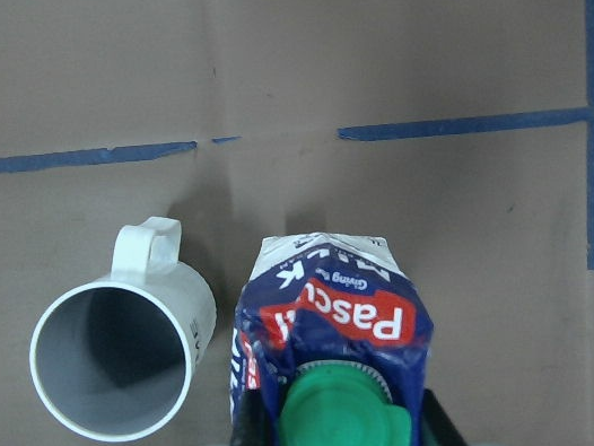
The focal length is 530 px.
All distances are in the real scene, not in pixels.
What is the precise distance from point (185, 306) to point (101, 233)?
110 millimetres

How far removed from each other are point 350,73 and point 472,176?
0.346ft

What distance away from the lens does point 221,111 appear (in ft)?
1.13

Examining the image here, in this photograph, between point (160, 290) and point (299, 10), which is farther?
point (299, 10)

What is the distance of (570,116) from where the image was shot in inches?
13.53

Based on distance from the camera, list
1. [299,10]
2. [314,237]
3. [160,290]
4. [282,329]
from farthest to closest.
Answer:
[299,10]
[160,290]
[314,237]
[282,329]

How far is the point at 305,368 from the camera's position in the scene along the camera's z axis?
0.505 ft

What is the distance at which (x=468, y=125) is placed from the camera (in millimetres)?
345

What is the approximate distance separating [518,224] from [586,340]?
0.10m

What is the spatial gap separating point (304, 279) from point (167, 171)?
0.20 meters

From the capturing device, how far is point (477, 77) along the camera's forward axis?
1.121 ft

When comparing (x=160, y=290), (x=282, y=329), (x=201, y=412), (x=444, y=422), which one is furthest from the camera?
(x=201, y=412)

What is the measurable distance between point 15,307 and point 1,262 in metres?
0.03

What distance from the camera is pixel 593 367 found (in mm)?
364

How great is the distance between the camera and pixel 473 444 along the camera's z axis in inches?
14.60

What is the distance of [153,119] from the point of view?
1.137 ft

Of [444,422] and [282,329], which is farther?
[282,329]

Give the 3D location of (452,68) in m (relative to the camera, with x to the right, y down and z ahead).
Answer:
(0.100, -0.100, 0.341)

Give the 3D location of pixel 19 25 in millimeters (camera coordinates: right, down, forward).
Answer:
(-179, -128, 341)

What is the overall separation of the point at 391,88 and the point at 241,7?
0.359ft

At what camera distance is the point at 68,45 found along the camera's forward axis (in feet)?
1.12

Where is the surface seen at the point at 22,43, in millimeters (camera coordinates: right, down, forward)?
(-178, -116, 342)

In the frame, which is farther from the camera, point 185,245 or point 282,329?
point 185,245
